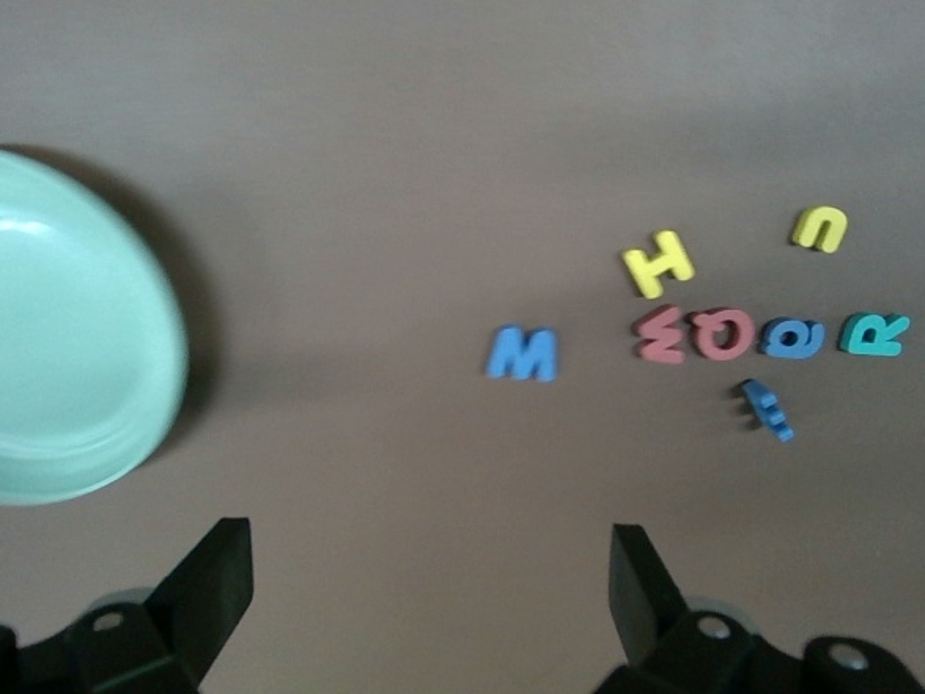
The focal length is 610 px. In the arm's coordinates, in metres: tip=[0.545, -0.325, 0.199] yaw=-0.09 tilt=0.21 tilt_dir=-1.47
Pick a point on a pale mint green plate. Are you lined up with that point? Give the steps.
Pale mint green plate: at (73, 323)
Spot straight below the gripper: (437, 331)
Error right in the image ≈ -0.204 m
Error up in the image ≈ 0.014 m
Image right, in the arm's axes = (cos(yaw), sin(yaw)) = (cos(-0.09), sin(-0.09)) = (0.996, -0.090)
Image up, in the arm's axes = (-sin(yaw), cos(yaw)) = (0.090, 0.996)
Move = error right × image right + error up × image up = -0.204 × (0.996, -0.090) + 0.014 × (0.090, 0.996) = (-0.202, 0.032) m
Goal = tip + move = (0.545, -0.325) + (-0.202, 0.032) = (0.343, -0.293) m
Length of the move = √((-0.202)² + 0.032²) = 0.205 m
Lined up (within 0.02 m)? 0.205 ≥ 0.02, so no
